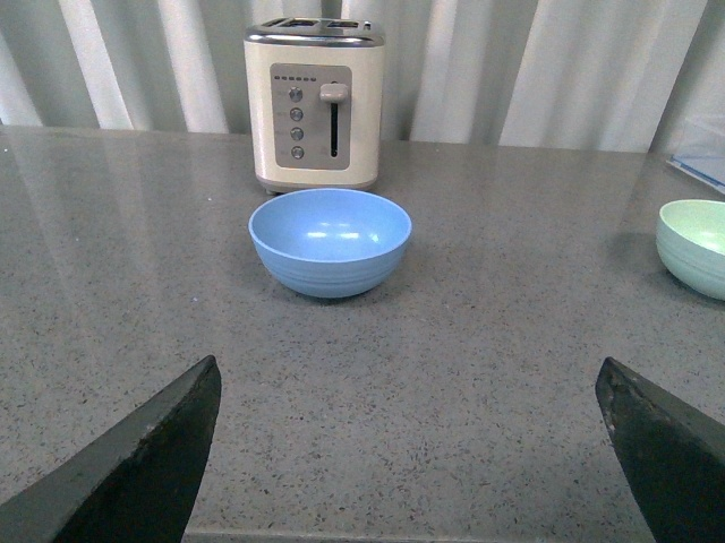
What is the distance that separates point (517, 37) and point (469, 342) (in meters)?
0.585

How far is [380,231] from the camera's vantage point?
16.54 inches

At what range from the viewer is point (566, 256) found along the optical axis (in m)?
0.455

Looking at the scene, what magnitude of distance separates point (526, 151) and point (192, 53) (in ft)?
1.877

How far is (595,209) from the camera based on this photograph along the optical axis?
1.849 ft

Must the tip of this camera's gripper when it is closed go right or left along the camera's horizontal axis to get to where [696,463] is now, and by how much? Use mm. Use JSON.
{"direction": "right", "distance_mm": 46}

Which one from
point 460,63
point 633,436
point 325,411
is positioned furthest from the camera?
point 460,63

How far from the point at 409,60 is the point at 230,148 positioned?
32.3 centimetres

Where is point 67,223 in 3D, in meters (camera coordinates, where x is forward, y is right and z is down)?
(0.483, -0.318, -0.059)

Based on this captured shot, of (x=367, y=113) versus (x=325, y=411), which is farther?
(x=367, y=113)

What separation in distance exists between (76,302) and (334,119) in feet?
0.989

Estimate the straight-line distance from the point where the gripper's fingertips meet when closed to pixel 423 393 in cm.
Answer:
19.7

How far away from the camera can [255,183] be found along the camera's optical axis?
1.954 feet

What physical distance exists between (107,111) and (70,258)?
47.0cm

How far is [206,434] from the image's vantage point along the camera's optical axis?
92 mm

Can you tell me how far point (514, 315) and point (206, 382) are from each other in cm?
31.5

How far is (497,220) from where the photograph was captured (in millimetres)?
525

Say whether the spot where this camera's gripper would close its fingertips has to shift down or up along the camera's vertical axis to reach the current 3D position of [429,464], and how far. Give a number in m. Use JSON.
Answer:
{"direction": "down", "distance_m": 0.080}

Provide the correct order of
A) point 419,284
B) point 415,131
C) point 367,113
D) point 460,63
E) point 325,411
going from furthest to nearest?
point 415,131 → point 460,63 → point 367,113 → point 419,284 → point 325,411

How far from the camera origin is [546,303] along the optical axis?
0.382 meters

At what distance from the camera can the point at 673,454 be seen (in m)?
0.079

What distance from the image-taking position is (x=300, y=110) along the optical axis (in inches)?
18.78

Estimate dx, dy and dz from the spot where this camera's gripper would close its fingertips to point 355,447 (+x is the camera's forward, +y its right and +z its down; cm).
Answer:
(15.1, -1.3, 7.4)

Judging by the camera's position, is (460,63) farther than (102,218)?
Yes

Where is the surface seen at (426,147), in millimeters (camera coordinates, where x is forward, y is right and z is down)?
(774, 110, -224)

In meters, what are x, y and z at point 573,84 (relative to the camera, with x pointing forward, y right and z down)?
(0.739, 0.349, -0.320)

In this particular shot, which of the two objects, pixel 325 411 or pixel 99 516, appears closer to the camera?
pixel 99 516
